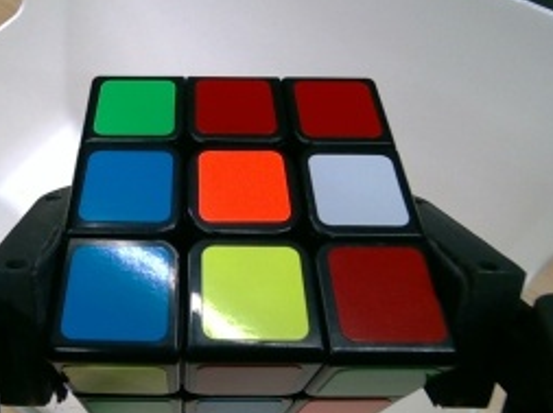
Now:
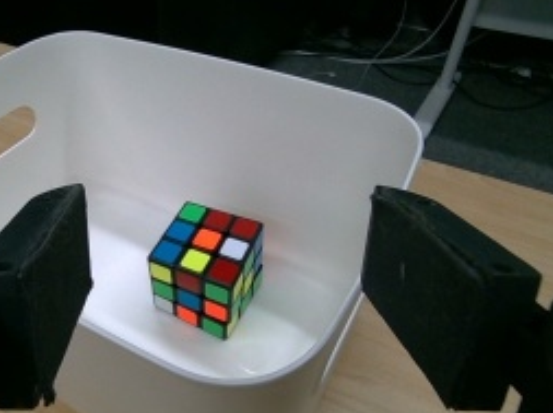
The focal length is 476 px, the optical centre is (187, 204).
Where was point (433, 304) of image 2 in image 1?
on the gripper
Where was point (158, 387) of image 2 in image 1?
out of view
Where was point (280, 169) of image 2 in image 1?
hidden
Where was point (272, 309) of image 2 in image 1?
hidden
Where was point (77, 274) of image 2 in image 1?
on the gripper
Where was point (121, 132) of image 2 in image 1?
[145, 19]
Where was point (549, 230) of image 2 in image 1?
out of view
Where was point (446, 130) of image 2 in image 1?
hidden
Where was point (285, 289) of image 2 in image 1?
hidden
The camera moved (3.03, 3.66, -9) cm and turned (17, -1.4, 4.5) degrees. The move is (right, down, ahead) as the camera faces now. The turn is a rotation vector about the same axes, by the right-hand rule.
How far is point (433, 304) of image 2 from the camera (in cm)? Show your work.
Match in image 1: it moves with the camera, so can't triangulate
Estimated depth ≈ 8.0 cm
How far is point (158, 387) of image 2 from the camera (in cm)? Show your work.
Match in image 1: out of view, so can't triangulate
Estimated depth ≈ 16.0 cm
